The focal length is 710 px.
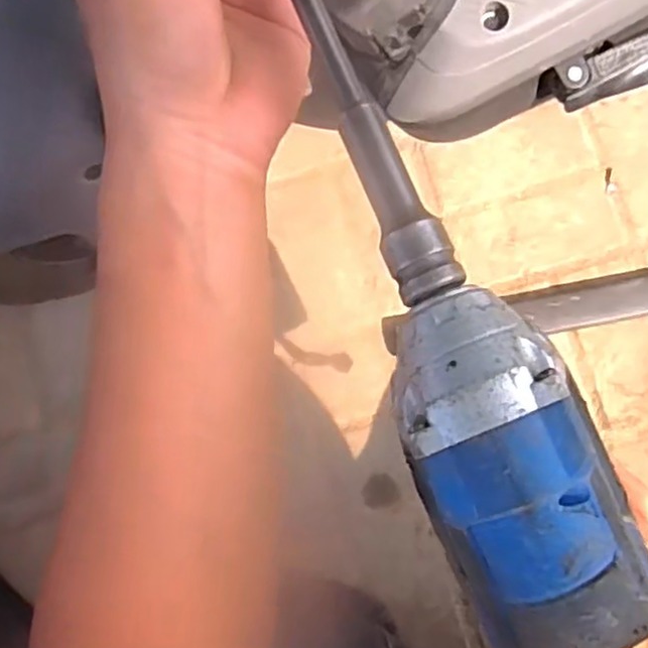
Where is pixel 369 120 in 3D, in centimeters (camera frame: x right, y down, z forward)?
(1.7, -6.8, 25.0)

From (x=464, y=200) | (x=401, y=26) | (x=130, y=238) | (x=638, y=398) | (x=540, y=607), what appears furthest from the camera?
(x=464, y=200)

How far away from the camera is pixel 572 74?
58.6 centimetres

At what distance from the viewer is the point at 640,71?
57.6 centimetres

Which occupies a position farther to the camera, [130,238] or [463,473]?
[130,238]

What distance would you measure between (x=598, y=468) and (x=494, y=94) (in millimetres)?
446

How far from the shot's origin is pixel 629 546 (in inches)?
7.88

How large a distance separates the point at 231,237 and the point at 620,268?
610 millimetres

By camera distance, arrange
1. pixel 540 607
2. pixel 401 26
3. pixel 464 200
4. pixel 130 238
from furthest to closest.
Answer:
pixel 464 200, pixel 401 26, pixel 130 238, pixel 540 607

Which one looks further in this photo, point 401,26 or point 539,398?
point 401,26

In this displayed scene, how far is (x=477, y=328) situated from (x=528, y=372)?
22 millimetres

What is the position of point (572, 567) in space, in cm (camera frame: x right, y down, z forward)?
(7.4, 7.2, 19.5)

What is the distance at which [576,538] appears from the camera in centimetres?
19.7

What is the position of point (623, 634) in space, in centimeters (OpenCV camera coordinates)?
(8.8, 9.1, 18.9)

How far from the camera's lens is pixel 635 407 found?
28.39 inches

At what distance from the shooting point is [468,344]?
0.215 meters

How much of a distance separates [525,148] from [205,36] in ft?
2.097

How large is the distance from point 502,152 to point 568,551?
69.8cm

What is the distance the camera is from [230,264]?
27.8 centimetres

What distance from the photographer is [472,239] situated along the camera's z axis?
82.4cm

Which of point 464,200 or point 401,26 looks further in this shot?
point 464,200

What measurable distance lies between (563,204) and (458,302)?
0.623 metres

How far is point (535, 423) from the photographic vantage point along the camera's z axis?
203 mm
